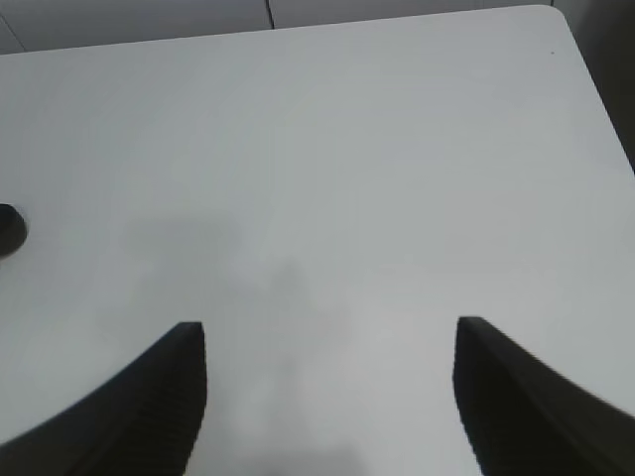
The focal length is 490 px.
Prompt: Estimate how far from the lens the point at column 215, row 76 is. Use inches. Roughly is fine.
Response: Its depth is about 22 in.

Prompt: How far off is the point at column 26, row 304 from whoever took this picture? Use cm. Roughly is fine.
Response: Somewhere near 42 cm.

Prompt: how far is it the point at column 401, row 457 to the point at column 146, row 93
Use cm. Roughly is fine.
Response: Around 44 cm.

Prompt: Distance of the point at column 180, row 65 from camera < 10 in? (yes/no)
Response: no

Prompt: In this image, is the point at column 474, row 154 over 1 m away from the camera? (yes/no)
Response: no

